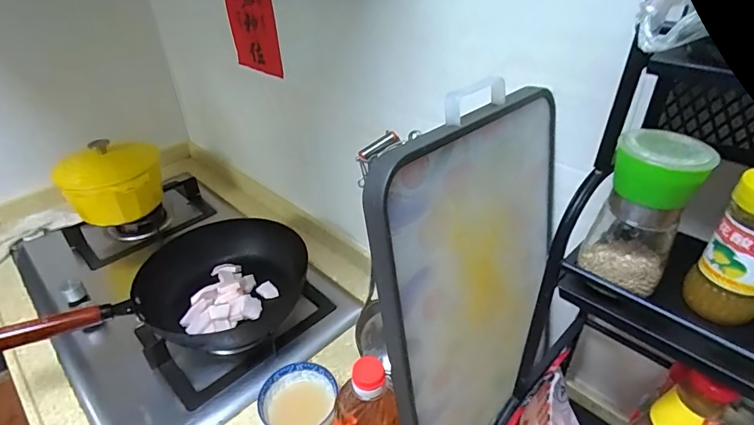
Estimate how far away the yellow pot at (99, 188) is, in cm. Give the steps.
Edge pixels: (51, 179), (162, 179)
True size ≈ 24.1 cm
Apparent size = 162 − 51 = 111 px
Focal length ≈ 440 px
Depth = focal length × true size ÷ apparent size = 440 × 24.1 ÷ 111 = 95.5 cm
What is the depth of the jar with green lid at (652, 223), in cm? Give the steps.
Edge pixels: (679, 133), (605, 280)
True size ≈ 12.5 cm
Apparent size = √((679 − 605)² + (280 − 133)²) = 165 px
Depth = focal length × true size ÷ apparent size = 440 × 12.5 ÷ 165 = 33.3 cm
